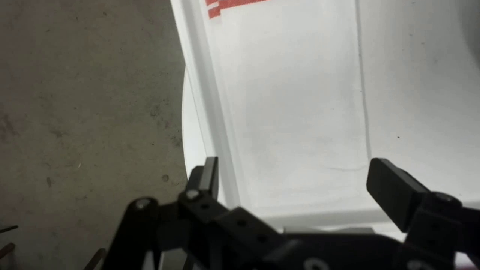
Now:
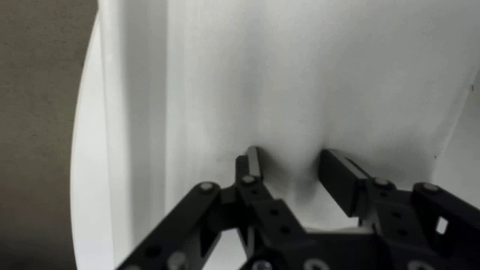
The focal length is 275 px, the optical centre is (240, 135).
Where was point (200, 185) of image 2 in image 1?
on the gripper
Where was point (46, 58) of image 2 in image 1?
[126, 116]
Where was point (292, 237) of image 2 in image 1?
on the gripper
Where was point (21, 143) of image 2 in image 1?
[119, 185]
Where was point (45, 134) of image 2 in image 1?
[135, 174]
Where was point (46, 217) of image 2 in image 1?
hidden
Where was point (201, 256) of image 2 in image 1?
on the gripper
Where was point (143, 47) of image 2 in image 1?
[207, 87]
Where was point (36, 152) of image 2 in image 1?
[130, 189]
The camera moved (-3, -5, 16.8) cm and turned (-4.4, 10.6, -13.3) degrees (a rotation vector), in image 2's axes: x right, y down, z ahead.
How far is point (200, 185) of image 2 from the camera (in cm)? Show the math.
In image 1: it moves with the camera, so can't triangulate
Depth ≈ 12.0 cm
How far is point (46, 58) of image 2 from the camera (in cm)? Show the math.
In image 1: (126, 116)
Lens distortion: small
With the camera's turn undone = (126, 116) rotated by (4.4, -10.6, 13.3) degrees = (70, 57)
Shift in x = 70 - 46 = 24 px
Pixels from centre = 70 - 240 = -170 px
Depth = (focal length · move right - pixels from centre · move ahead) / shift = (275 · (-3) - (-170) · 16.8) / 24 = (-825 - (-2856)) / 24 = 2031 / 24 = 84.6 cm
